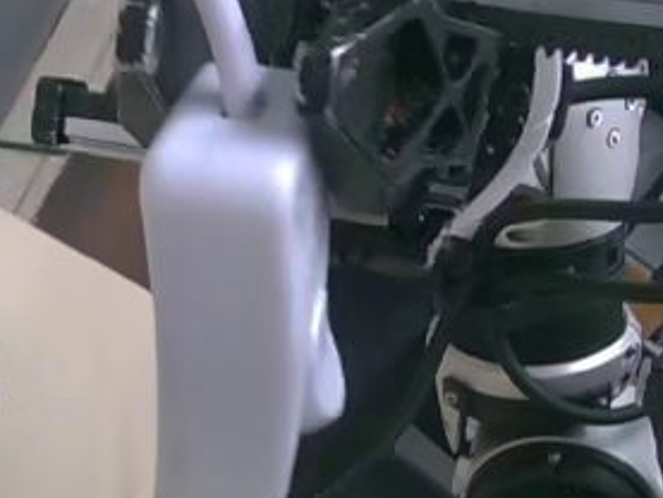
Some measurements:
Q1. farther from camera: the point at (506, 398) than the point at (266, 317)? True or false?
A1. True

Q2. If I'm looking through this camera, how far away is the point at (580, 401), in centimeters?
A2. Maybe 31.5 centimeters.

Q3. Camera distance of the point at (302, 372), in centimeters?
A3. Approximately 8.1 centimeters.

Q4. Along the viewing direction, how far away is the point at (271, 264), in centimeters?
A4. Maybe 7.6 centimeters.

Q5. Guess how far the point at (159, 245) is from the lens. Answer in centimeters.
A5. Looks like 7.7 centimeters.

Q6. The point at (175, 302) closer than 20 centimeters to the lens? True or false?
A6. True

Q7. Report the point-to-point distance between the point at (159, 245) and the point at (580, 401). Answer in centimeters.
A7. They're about 26.2 centimeters apart.

